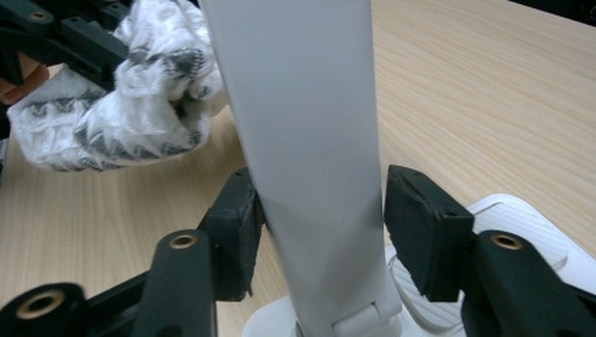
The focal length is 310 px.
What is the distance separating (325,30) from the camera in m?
0.068

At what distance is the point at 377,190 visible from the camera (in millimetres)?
89

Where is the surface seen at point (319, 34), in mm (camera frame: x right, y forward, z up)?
(5, 68, 30)

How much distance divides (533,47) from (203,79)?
1.183ft

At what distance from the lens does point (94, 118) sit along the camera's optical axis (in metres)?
0.132

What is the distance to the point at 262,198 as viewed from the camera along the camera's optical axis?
0.086m

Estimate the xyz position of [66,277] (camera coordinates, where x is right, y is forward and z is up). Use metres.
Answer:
(-0.135, 0.178, -0.064)

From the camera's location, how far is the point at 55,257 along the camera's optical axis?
187 mm

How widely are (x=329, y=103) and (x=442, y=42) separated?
1.094ft

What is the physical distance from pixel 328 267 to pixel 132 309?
55mm

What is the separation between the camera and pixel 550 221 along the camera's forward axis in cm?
18.2

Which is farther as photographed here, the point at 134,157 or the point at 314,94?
the point at 134,157

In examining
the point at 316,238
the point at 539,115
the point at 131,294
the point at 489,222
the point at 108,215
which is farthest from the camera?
the point at 539,115

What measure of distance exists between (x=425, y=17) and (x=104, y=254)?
426 millimetres

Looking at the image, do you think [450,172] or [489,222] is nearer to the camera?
[489,222]

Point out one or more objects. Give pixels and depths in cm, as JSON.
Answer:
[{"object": "cloth", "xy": [120, 118], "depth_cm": 12.6}]

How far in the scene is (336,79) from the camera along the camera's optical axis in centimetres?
7.3

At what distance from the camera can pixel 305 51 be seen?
6.9 centimetres
